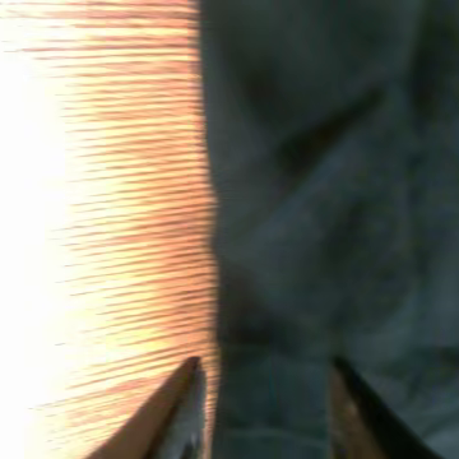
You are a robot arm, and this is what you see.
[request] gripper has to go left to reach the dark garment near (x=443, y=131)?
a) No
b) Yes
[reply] a) No
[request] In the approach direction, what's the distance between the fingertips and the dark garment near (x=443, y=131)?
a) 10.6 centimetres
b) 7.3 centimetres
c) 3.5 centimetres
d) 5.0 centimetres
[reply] b) 7.3 centimetres
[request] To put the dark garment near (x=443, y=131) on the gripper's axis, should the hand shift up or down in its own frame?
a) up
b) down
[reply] a) up
